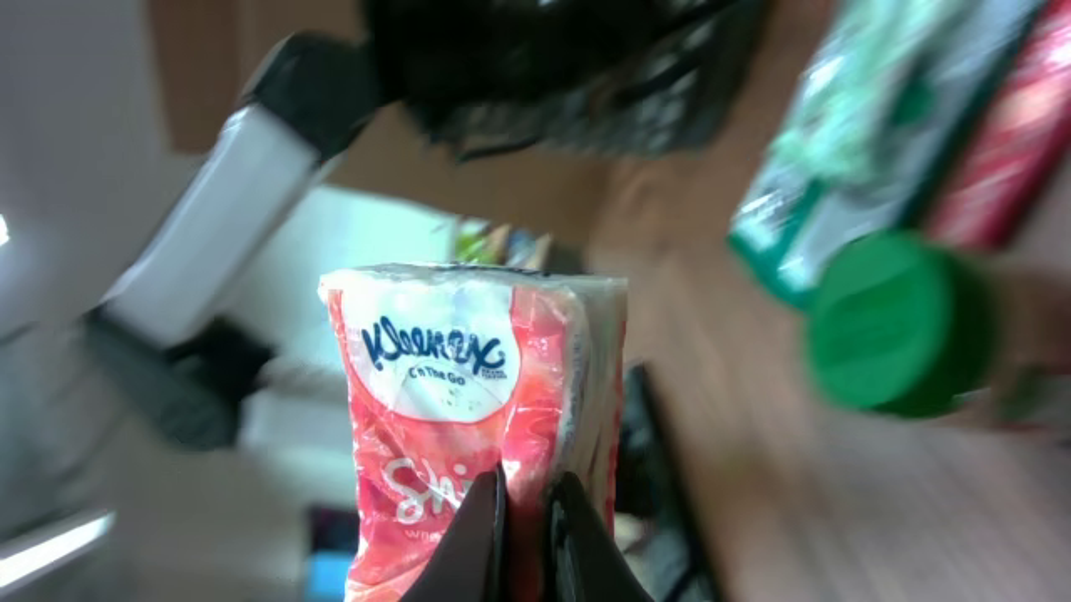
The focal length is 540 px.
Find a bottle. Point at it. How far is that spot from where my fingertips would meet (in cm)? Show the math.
Where the fingertips would meet: pixel (529, 498), depth ≈ 9.5 cm
Bottle: pixel (939, 325), depth ≈ 16.6 cm
Ahead = object depth - fingertip depth = 16.6 - 9.5 = 7.1 cm
Right of the fingertips ≈ 12.6 cm
Down from the fingertips ≈ -2.7 cm
Straight-line distance = √(ahead² + right² + down²) = √(7.1² + 12.6² + (-2.7)²) = 14.7 cm
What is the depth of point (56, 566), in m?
2.841
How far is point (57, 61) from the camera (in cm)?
223.5
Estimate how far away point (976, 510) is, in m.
0.221
